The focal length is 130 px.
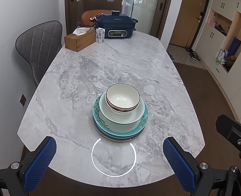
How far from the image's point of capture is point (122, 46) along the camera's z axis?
0.90 meters

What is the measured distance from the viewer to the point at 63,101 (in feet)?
1.56

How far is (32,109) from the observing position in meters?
0.42

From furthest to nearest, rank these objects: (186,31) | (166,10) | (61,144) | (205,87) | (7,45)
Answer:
(186,31) > (205,87) > (166,10) > (7,45) > (61,144)

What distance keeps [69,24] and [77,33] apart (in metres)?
1.30

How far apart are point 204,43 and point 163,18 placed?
76.14 inches

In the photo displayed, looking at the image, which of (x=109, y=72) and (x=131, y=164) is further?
(x=109, y=72)

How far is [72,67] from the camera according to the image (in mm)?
633

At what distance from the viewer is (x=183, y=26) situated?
2.80m

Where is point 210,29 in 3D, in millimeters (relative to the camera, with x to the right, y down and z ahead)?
(2409, -1813, 2432)

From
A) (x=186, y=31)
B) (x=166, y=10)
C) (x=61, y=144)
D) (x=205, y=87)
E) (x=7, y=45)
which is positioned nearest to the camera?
(x=61, y=144)

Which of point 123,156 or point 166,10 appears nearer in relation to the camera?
point 123,156

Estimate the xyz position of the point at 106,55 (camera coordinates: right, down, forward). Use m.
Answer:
(-0.086, -0.258, 0.763)

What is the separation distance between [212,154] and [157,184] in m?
0.91

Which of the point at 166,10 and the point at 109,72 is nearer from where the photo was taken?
the point at 109,72

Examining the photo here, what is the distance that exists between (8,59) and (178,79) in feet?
3.85

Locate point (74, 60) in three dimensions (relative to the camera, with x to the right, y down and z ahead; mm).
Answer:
(-258, -213, 677)

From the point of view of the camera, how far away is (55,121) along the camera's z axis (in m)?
0.41

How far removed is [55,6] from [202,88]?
9.476 feet

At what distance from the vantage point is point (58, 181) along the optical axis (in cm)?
87.8

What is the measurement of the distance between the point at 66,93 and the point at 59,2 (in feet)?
5.74

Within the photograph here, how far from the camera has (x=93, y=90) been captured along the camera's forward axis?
546 millimetres

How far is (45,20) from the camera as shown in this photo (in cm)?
113.4
